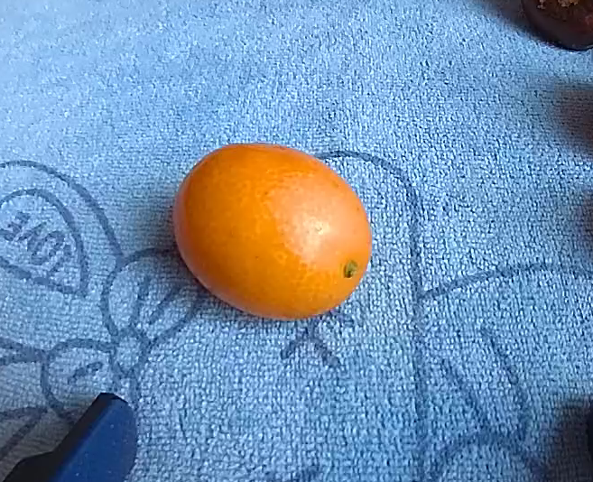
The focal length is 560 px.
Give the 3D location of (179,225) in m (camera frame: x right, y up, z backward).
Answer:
(-0.025, 0.003, -0.116)

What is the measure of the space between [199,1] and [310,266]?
0.15 meters

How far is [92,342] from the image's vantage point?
0.13 meters

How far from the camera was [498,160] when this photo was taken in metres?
0.15

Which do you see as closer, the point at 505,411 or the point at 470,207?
the point at 505,411

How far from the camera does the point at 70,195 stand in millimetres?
157

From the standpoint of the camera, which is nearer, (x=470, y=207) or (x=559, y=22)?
(x=470, y=207)

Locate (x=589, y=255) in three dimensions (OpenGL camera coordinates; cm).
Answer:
(7.3, -0.4, -12.5)

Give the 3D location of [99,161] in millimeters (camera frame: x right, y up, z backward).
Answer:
(-61, 24, -164)

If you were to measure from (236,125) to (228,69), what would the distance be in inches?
1.18

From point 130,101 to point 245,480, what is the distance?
12.9 cm

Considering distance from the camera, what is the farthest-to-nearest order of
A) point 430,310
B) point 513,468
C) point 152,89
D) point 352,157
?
point 152,89 > point 352,157 > point 430,310 > point 513,468

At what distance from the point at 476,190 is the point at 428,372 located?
5.4 cm

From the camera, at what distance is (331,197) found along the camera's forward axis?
0.367 ft

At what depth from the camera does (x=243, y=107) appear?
0.17 m

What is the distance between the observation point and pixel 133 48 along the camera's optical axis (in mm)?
198

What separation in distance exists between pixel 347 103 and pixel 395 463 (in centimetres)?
10.7

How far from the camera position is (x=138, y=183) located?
0.16m

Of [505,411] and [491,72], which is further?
[491,72]

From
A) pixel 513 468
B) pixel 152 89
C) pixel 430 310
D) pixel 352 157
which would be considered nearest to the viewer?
pixel 513 468

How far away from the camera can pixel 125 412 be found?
0.354ft

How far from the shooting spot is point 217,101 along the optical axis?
6.84 inches

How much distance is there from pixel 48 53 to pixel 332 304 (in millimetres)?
168
